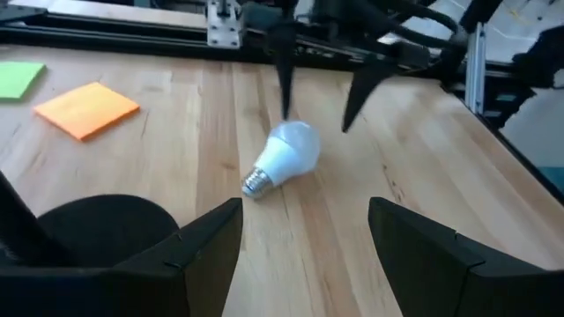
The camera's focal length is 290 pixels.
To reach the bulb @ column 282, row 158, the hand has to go left.
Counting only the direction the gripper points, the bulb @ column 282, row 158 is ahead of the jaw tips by 16.3 centimetres.
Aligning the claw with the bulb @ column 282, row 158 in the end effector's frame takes 1.2 centimetres left and 3.6 centimetres down.
